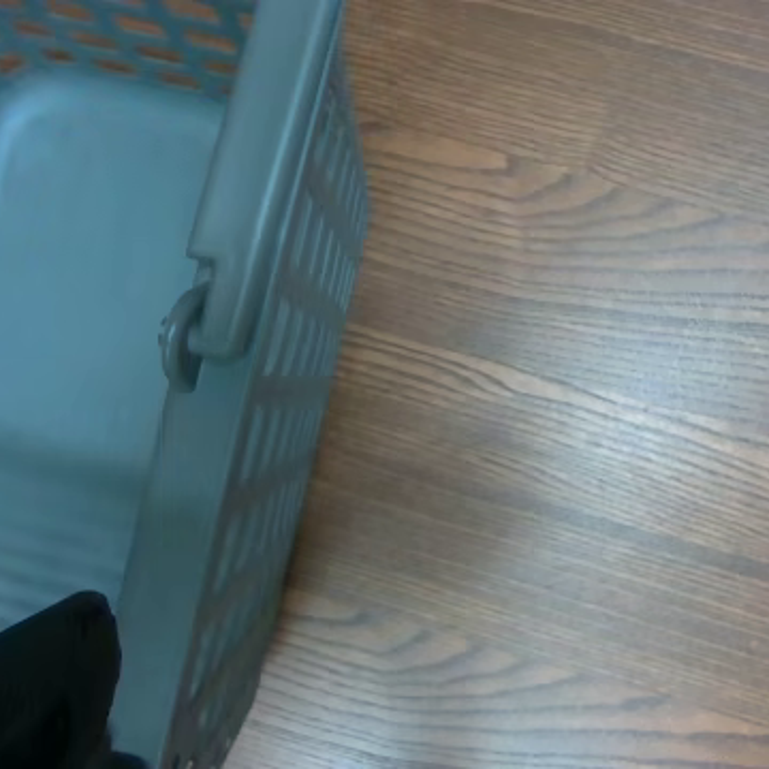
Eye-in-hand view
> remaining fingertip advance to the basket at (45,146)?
0.368 meters
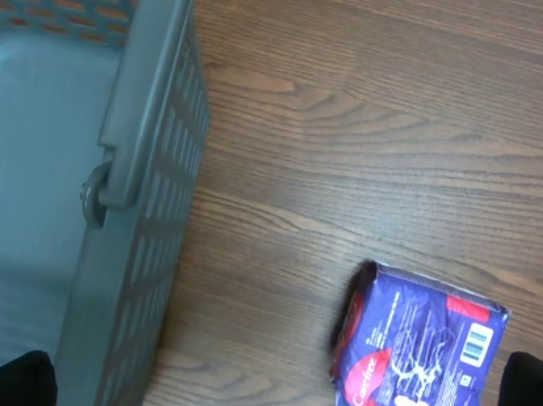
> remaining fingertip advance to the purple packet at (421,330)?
0.204 meters
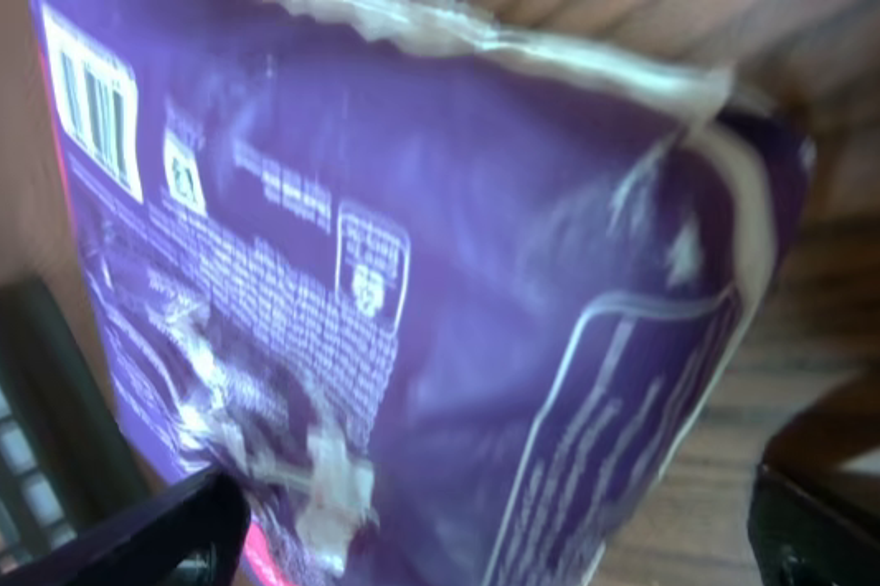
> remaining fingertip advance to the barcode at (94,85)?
0.014 meters
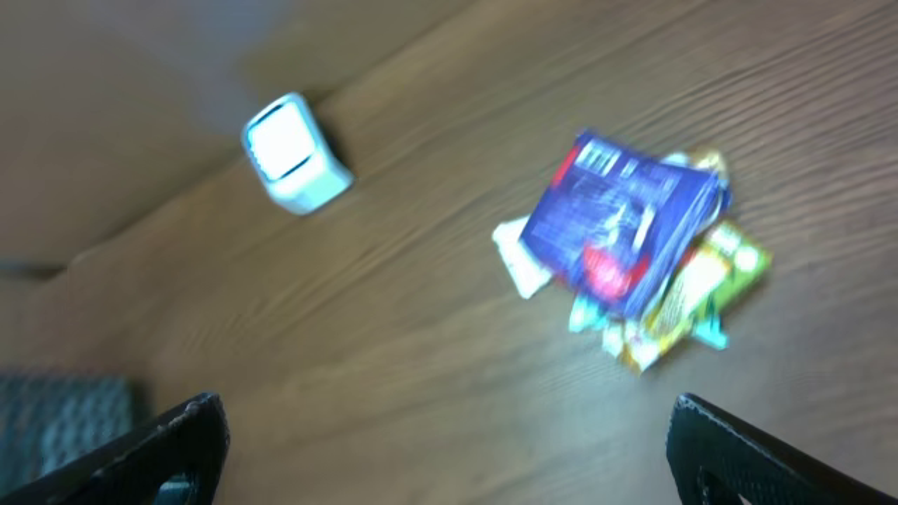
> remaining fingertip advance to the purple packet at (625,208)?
0.259 meters
